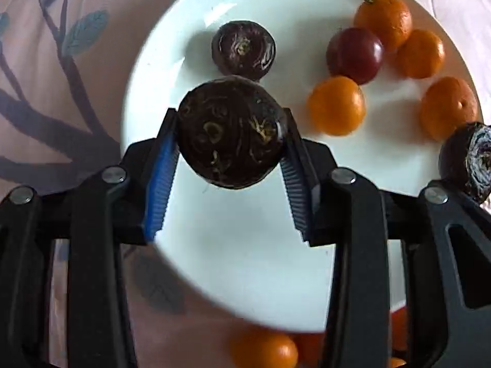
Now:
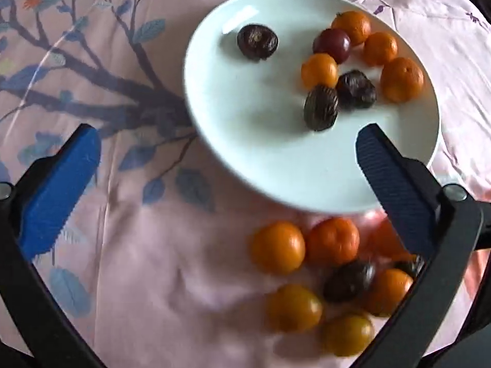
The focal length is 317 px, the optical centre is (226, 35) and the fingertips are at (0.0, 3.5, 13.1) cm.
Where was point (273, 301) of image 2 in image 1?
out of view
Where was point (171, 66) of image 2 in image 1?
[111, 96]
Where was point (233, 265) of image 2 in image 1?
out of view
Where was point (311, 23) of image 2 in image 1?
[325, 7]
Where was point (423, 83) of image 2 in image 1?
[476, 118]
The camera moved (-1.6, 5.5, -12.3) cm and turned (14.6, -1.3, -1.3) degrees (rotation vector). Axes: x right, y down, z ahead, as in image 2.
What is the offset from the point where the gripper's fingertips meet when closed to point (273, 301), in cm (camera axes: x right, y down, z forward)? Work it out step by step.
Match in image 1: out of view, so can't triangulate
Depth ≈ 14.8 cm
Right of the camera ≈ 3.0 cm
Down from the camera ≈ 17.1 cm
Offset = (right, down, depth) - fingertips = (3.0, 17.1, 14.8) - (0.0, 3.5, 13.1) = (3.0, 13.6, 1.7) cm
If I closed now, would that point be between the fingertips? no
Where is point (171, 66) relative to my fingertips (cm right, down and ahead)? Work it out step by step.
Match in image 1: (111, 96)
Lens distortion: small
With the camera's turn undone = (111, 96) rotated by (-14.6, 1.3, 1.3) degrees = (107, 182)
Shift in y = 182 - 66 = 116 px
Pixels from centre = 182 - 35 = 147 px
Depth = (focal length · move down - pixels from centre · move ahead) / shift = (317 · 5.5 - 147 · (-12.3)) / 116 = (1743.5 - (-1808.1)) / 116 = 3551.6 / 116 = 30.6 cm
Right of the camera = (x - centre x) · depth / focal length = (171 - 226) · 30.6 / 317 = -5.3 cm
Down from the camera = (y - centre y) · depth / focal length = (66 - 35) · 30.6 / 317 = 3.0 cm
Offset = (right, down, depth) - fingertips = (-5.3, 3.0, 30.6) - (0.0, 3.5, 13.1) = (-5.3, -0.5, 17.5) cm
If I closed now, would that point be between the fingertips? no
